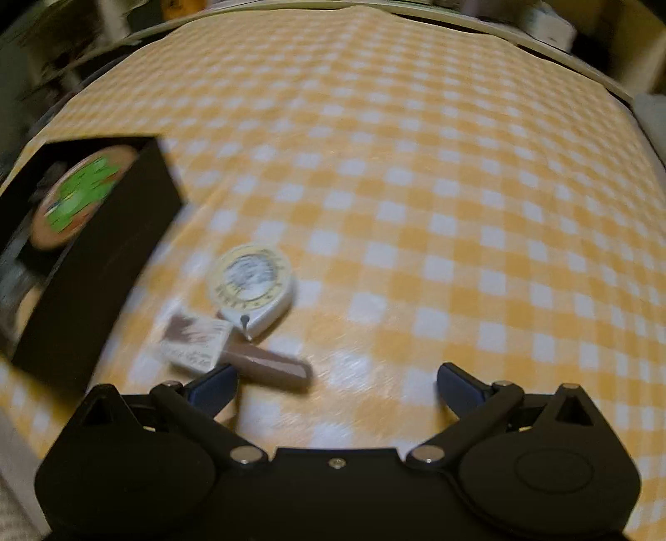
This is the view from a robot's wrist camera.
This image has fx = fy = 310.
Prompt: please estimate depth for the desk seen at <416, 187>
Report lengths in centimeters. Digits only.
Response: 23.0

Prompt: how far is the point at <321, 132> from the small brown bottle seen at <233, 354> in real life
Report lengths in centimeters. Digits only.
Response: 21.4

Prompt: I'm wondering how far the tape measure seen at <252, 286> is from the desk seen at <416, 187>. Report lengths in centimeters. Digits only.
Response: 14.7

